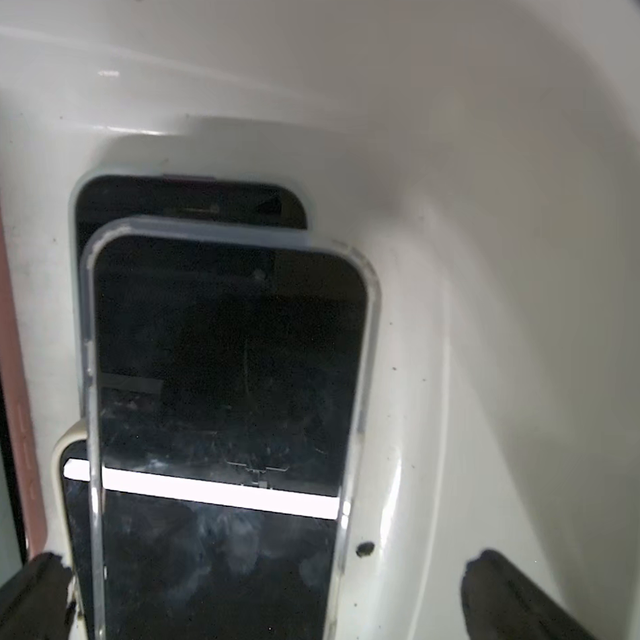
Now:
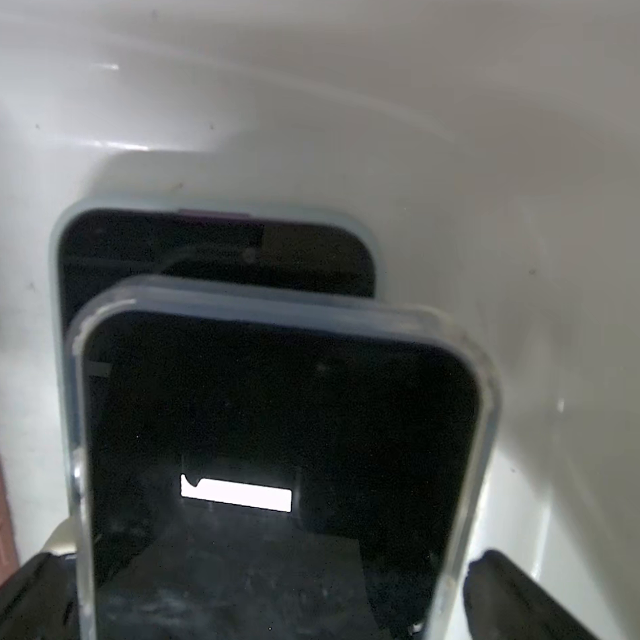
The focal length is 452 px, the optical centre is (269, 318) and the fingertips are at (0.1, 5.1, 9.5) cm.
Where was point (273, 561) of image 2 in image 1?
[230, 426]
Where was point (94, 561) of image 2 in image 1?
[99, 431]
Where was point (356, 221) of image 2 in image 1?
[292, 183]
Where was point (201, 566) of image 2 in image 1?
[178, 432]
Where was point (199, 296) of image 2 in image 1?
[176, 223]
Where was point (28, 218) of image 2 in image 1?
[52, 188]
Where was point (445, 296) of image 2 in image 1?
[351, 236]
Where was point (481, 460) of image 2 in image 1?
[371, 336]
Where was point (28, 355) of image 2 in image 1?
[50, 294]
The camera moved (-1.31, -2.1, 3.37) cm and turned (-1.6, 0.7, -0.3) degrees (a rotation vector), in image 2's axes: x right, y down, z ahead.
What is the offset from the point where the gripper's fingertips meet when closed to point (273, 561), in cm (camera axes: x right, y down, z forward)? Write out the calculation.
Match in image 1: (230, 426)
Lens distortion: small
Corrected for the turn = (230, 426) rotated by (1.6, -0.7, 0.3) degrees = (224, 413)
Parallax in y = 413 - 561 = -148 px
Pixels from centre = 413 - 318 = 95 px
Depth = (focal length * move down - pixels from centre * move ahead) / parallax = (452 * (-2.1) - 95 * 3.37) / (-148) = (-949.2 - 320.15) / (-148) = -1269.35 / (-148) = 8.6 cm
Right of the camera: about 0.1 cm
Down from the camera: about 4.3 cm
From the fingertips = (right, down, depth) - fingertips = (0.1, 4.3, 8.6) - (0.1, 5.1, 9.5) = (0.0, -0.8, -0.9) cm
Would the fingertips close on that exact spot? maybe
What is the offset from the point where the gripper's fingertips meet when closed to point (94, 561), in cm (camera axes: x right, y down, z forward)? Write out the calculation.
Match in image 1: (99, 431)
Lens distortion: small
Corrected for the turn = (99, 431) rotated by (1.6, -0.7, 0.3) degrees = (93, 417)
Parallax in y = 417 - 561 = -144 px
Pixels from centre = 417 - 318 = 99 px
Depth = (focal length * move down - pixels from centre * move ahead) / parallax = (452 * (-2.1) - 99 * 3.37) / (-144) = (-949.2 - 333.63) / (-144) = -1282.83 / (-144) = 8.9 cm
Right of the camera: about -3.5 cm
Down from the camera: about 4.5 cm
From the fingertips = (right, down, depth) - fingertips = (-3.5, 4.5, 8.9) - (0.1, 5.1, 9.5) = (-3.6, -0.6, -0.6) cm
Would the fingertips close on that exact spot? maybe
